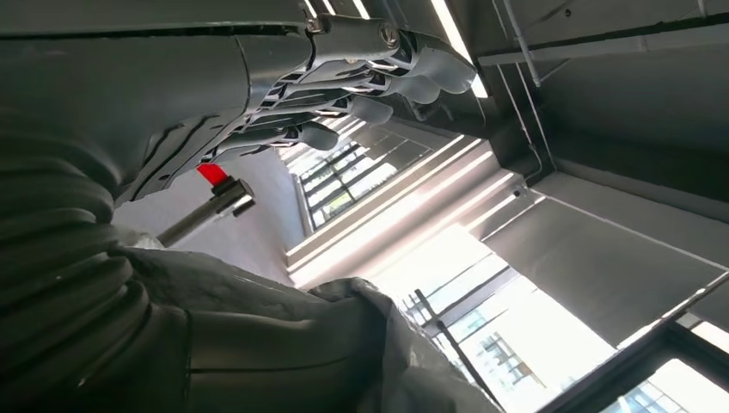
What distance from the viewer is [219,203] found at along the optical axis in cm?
92.6

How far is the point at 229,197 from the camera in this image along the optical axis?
0.93 meters

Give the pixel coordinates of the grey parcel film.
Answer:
[326,353]
